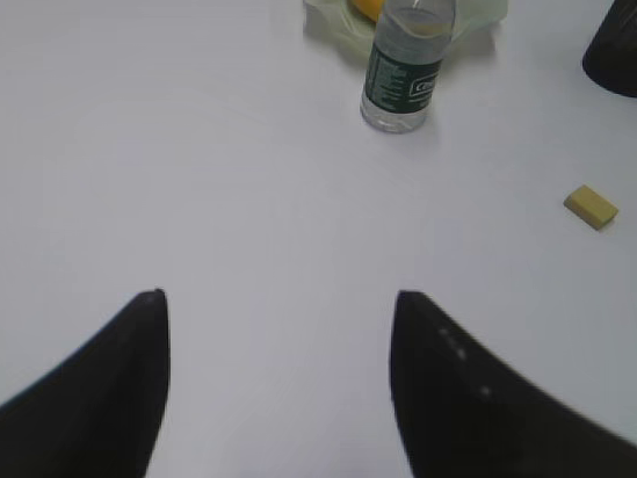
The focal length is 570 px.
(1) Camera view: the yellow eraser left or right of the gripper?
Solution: I'd say right.
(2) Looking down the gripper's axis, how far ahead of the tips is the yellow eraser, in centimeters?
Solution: Something like 31.0 cm.
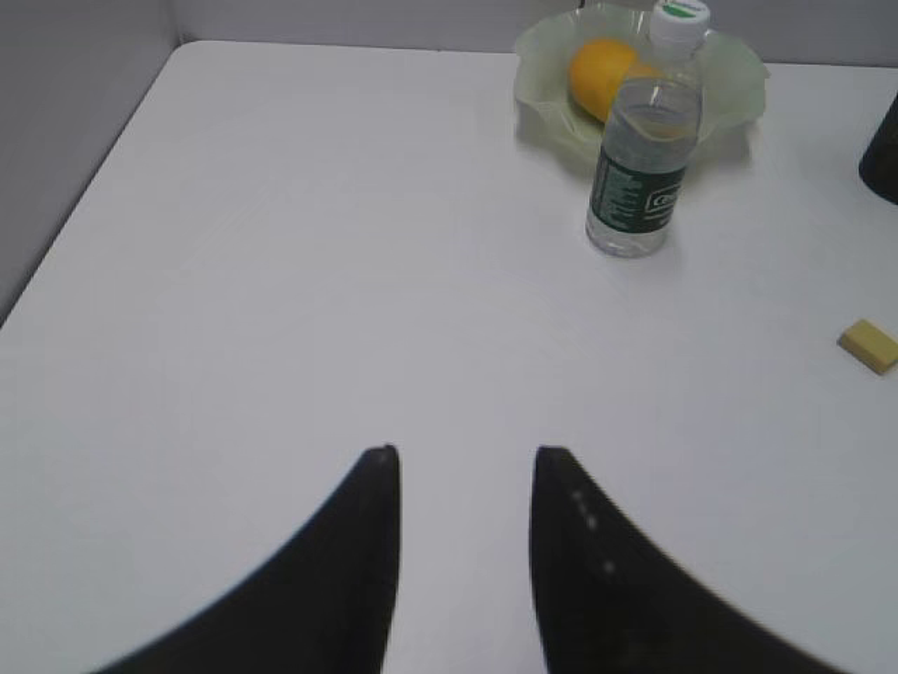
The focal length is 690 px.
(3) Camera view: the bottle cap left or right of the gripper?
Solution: I'd say right.
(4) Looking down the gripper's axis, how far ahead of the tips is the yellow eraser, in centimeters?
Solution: Something like 30.4 cm.
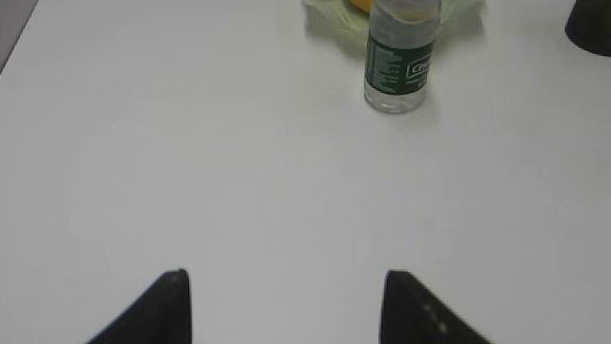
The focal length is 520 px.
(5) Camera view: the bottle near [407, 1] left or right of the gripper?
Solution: I'd say right.
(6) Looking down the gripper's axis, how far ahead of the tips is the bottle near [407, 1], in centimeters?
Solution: Something like 34.3 cm.
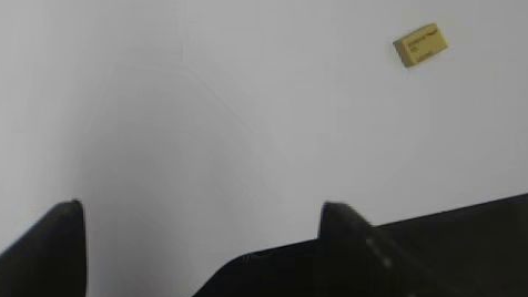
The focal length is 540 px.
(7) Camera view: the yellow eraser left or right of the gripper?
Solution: I'd say right.
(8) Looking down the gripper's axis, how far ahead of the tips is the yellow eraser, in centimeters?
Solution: Something like 28.5 cm.
